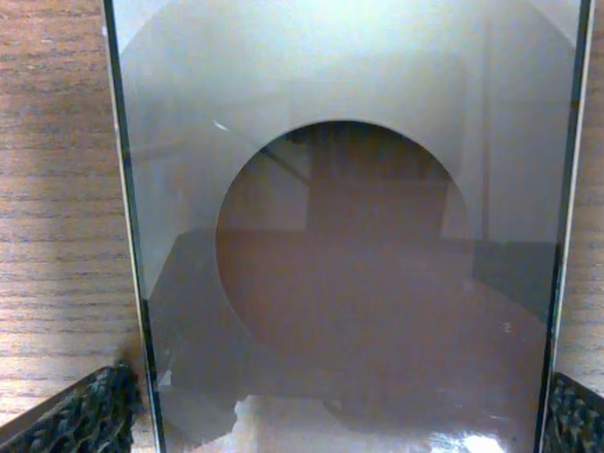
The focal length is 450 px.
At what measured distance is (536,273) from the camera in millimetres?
81

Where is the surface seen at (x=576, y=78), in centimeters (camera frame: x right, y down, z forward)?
(4.8, -2.6, 7.5)

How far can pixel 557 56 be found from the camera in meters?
0.072

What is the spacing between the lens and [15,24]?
0.088m

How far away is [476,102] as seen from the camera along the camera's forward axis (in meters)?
0.074

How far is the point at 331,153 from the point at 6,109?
2.48 inches

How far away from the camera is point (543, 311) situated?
0.083m

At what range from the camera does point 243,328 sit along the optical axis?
0.288 feet

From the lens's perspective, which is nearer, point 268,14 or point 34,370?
point 268,14

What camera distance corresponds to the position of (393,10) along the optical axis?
72mm

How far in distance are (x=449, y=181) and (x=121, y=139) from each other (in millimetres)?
58

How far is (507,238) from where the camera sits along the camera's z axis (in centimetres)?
8.0

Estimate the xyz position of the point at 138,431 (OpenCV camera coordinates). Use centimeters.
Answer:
(-3.6, 4.5, 10.2)

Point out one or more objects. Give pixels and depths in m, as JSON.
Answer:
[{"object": "phone", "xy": [342, 195], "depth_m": 0.081}]

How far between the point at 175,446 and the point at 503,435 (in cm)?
6.8

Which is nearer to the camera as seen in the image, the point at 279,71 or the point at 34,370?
the point at 279,71

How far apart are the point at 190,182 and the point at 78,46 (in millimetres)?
33
